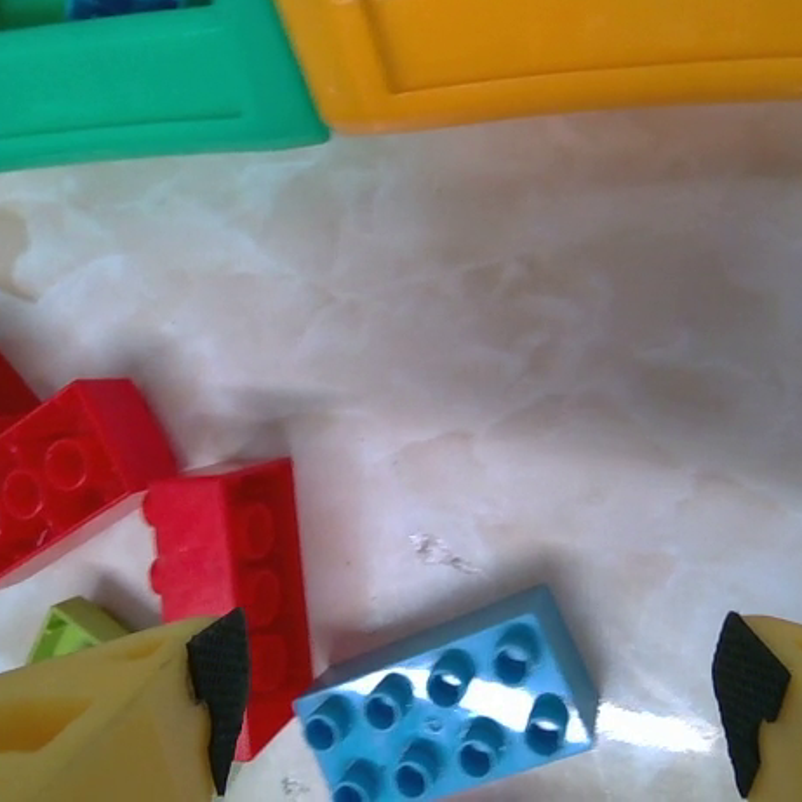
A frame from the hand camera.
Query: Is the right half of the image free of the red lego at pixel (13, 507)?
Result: yes
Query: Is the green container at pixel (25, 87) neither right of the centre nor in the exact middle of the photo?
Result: yes
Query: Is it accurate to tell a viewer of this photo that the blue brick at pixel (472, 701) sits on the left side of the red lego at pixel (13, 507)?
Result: no
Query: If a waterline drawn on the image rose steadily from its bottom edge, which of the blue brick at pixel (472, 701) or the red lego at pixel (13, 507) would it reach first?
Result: the blue brick
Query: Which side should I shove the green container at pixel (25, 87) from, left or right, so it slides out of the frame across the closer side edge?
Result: right
